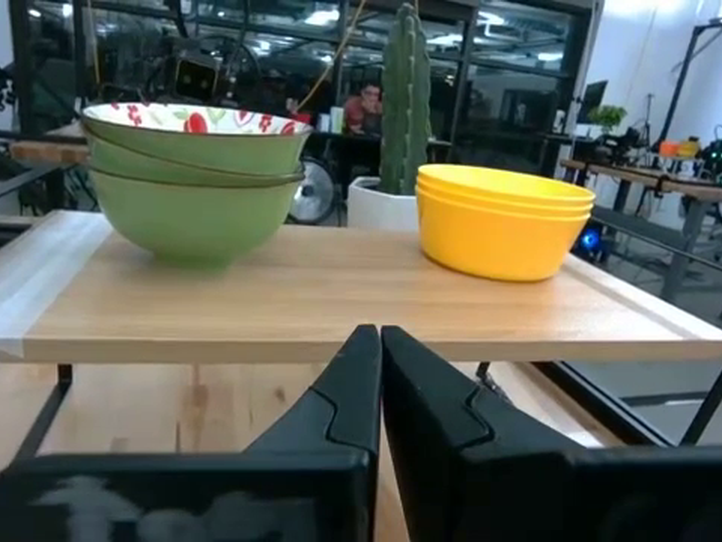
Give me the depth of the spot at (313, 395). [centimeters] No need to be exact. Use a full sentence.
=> The spot at (313, 395) is at a depth of 7 cm.
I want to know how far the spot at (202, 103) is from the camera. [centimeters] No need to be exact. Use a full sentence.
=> The spot at (202, 103) has a depth from the camera of 53 cm.
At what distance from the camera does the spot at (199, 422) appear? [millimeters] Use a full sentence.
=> The spot at (199, 422) lies at roughly 368 mm from the camera.
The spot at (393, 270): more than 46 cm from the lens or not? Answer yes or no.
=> no
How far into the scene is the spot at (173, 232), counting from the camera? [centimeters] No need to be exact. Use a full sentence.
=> The distance from the camera to the spot at (173, 232) is 24 cm.
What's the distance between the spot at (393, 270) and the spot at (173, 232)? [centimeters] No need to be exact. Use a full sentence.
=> The actual distance between the spot at (393, 270) and the spot at (173, 232) is close to 14 cm.
